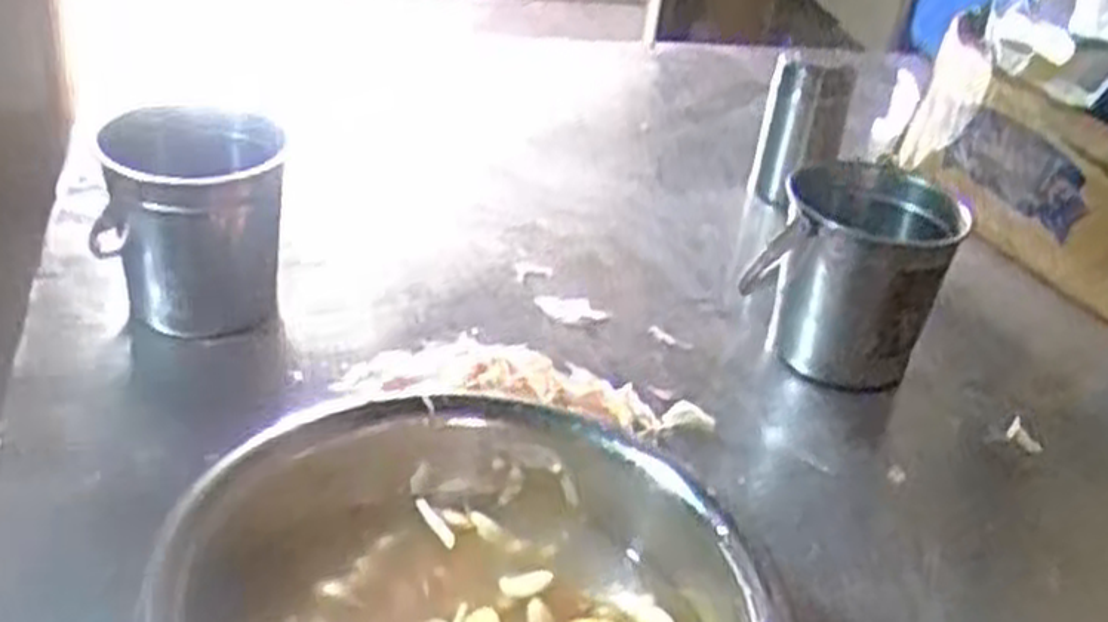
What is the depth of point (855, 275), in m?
0.86
